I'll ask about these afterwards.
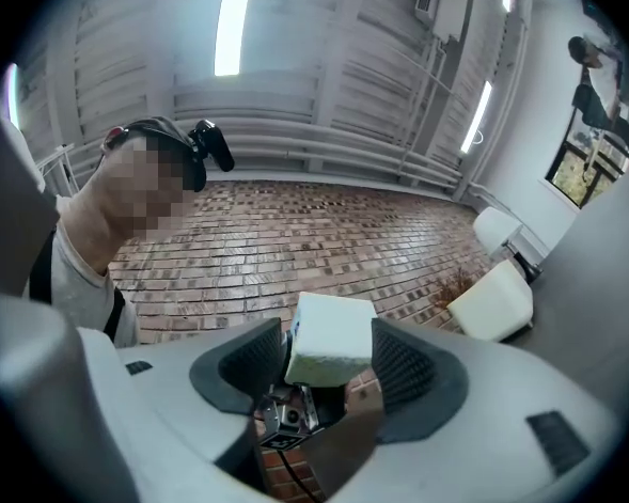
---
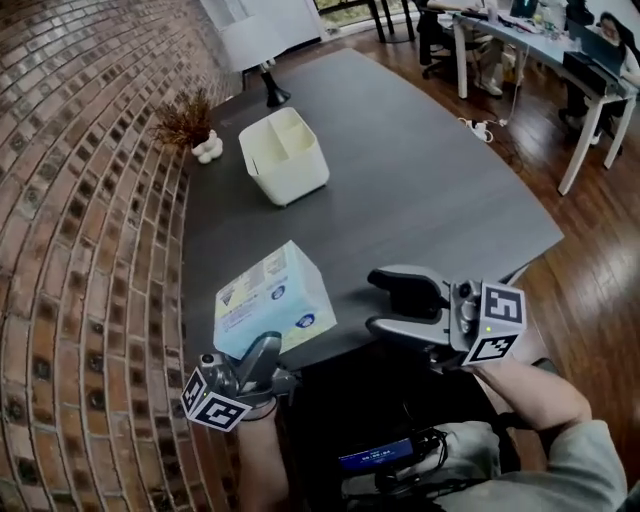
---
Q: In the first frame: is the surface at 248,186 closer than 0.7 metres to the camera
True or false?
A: false
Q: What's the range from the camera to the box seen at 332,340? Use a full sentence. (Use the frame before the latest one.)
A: From the lens, the box seen at 332,340 is about 0.13 metres away.
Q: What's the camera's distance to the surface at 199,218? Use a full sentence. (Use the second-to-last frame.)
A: The distance from the camera to the surface at 199,218 is 0.87 metres.
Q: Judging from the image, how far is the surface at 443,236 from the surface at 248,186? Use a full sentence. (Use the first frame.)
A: The actual distance between the surface at 443,236 and the surface at 248,186 is close to 1.81 metres.
